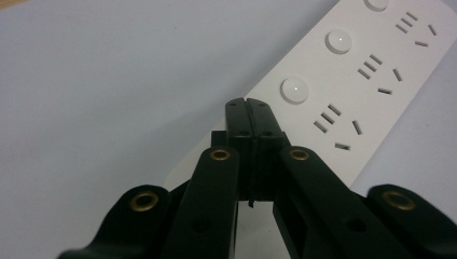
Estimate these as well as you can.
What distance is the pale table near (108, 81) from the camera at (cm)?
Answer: Roughly 15.0 cm.
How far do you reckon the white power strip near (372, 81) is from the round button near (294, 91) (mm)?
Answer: Roughly 46 mm.
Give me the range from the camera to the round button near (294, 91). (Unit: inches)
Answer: Roughly 4.8 in.
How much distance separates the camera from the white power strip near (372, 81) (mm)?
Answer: Roughly 128 mm.
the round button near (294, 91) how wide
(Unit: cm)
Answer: Roughly 1.5 cm.
